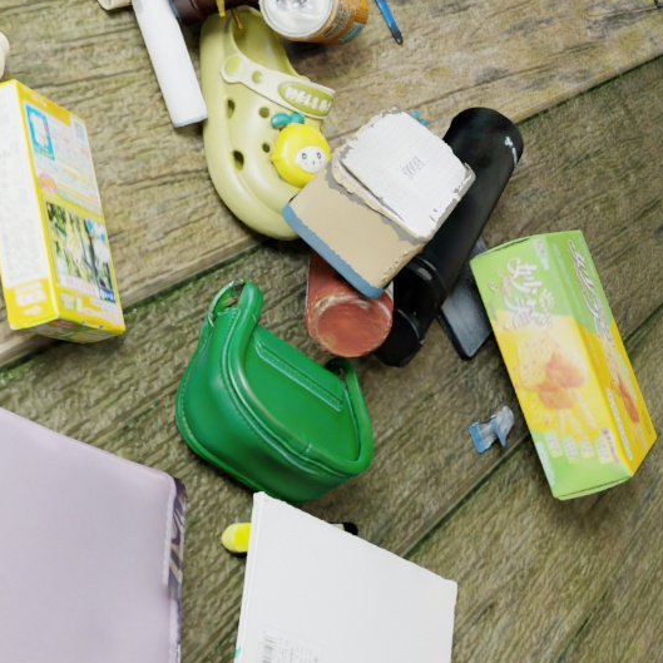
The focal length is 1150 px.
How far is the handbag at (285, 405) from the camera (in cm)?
74.8
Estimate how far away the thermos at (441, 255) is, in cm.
92.5
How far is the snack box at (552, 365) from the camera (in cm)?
98.6
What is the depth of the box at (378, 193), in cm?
77.4
